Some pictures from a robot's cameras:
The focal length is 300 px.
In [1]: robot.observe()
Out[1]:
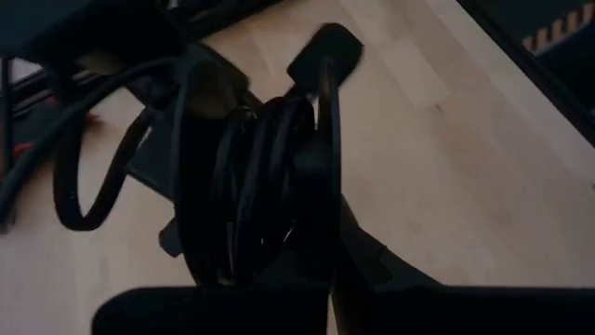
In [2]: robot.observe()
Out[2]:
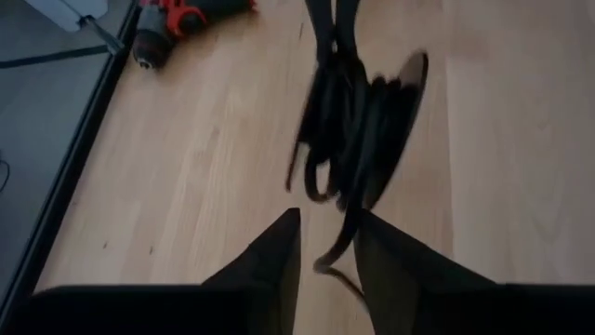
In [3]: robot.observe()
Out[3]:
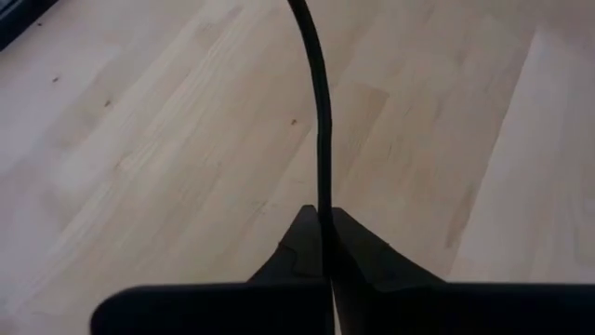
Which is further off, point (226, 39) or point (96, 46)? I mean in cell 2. point (96, 46)
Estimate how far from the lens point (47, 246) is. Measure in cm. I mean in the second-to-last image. 38.3 cm
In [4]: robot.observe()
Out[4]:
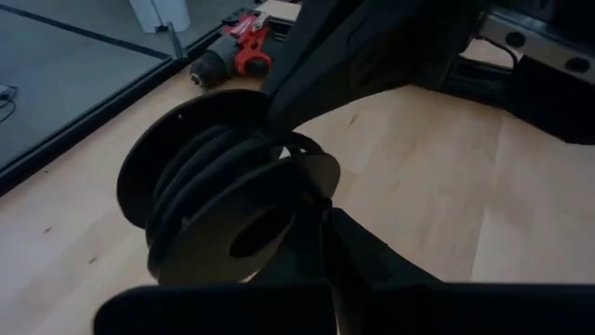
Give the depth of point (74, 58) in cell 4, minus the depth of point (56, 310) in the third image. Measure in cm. 185.3 cm
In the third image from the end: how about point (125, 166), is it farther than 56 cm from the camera no
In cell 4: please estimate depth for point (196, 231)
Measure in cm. 8.8 cm
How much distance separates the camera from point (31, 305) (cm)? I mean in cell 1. 34.4 cm
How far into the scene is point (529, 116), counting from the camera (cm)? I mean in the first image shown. 30.3 cm
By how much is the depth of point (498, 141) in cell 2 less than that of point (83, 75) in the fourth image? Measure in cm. 163.8 cm
